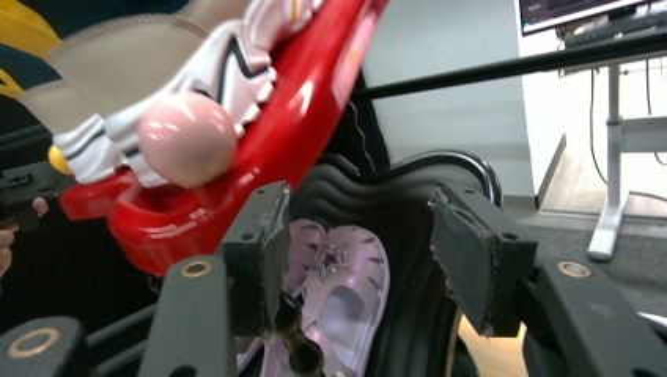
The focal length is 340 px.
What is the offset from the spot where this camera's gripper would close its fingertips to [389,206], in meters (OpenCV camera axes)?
(0.048, 0.012, 0.231)

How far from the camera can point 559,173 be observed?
1805 mm

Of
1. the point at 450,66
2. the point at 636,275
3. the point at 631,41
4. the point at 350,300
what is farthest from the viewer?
the point at 450,66

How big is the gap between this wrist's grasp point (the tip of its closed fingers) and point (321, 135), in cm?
3.9

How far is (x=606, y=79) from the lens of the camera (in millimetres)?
1267

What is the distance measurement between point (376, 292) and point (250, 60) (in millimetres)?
207

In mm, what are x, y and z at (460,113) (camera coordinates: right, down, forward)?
(595, -348, 1597)

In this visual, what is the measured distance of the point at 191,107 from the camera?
0.360 feet

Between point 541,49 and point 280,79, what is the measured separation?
1495 mm

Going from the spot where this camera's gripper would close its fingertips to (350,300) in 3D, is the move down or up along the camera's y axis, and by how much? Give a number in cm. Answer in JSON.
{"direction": "down", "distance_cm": 9.0}

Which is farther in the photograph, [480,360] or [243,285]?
[480,360]

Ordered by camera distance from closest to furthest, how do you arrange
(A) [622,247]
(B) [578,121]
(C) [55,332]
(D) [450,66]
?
(C) [55,332]
(A) [622,247]
(D) [450,66]
(B) [578,121]

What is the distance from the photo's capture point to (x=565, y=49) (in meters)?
0.80

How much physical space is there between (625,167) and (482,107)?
82.0cm

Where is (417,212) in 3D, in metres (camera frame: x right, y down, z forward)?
(0.080, 0.023, 0.321)

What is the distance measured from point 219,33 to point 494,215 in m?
0.15

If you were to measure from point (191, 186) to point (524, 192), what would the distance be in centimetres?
176.7

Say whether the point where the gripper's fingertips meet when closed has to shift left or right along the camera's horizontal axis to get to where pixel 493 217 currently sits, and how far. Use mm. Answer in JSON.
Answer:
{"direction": "right", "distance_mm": 30}

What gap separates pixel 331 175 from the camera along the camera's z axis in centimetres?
42.5

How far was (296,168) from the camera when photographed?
131mm

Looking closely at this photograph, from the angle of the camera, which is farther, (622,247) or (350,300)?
(622,247)

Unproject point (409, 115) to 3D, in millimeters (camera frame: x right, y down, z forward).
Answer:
(395, -373, 1754)

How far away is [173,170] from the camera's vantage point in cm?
10.9

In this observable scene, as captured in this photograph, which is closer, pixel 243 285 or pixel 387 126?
pixel 243 285

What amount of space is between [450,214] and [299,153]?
0.205ft

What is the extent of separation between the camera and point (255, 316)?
0.07 metres

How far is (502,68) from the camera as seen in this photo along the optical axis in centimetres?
89.4
